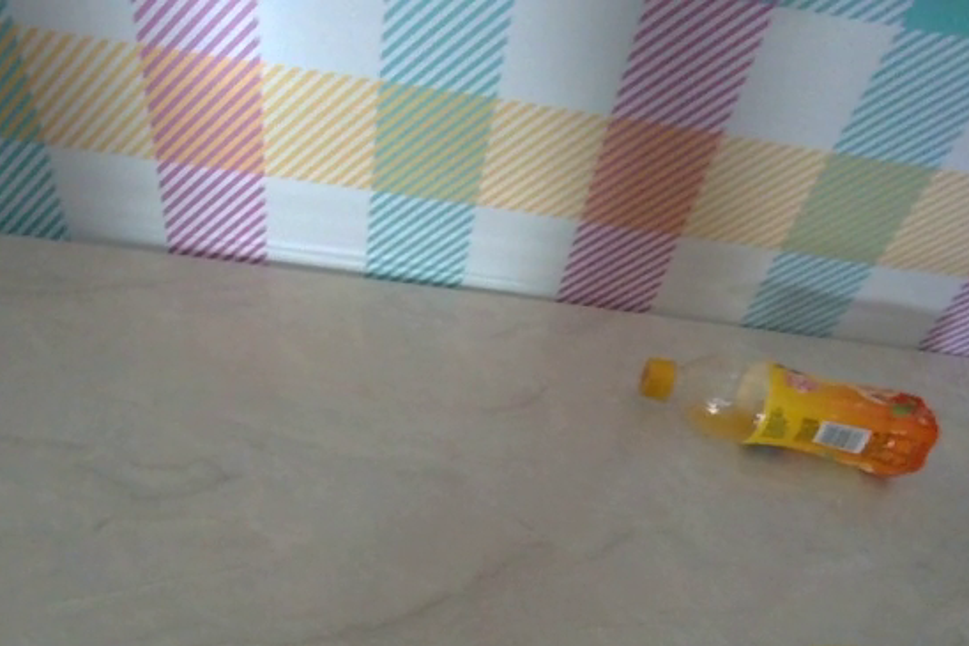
Q1. Is the bottle near (881, 432) small enough across to fit a 30 millimetres opening? True or false?
A1. false

Q2. Depth reading at the bottle near (881, 432)?
A2. 483 millimetres

Q3. What's the real length of the bottle near (881, 432), longest dimension?
A3. 204 millimetres

